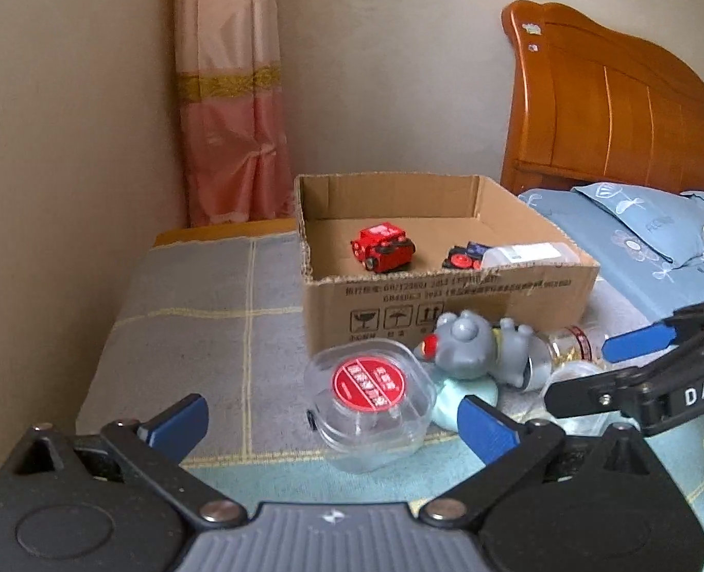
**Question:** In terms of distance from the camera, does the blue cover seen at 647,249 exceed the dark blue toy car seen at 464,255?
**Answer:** yes

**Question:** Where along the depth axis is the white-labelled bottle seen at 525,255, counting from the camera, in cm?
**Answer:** 28.9 cm

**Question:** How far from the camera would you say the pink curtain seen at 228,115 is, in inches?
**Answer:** 27.3 in

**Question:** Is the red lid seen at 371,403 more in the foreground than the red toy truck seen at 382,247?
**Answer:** yes

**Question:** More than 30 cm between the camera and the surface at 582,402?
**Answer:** no

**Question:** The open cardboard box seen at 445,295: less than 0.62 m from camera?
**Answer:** yes

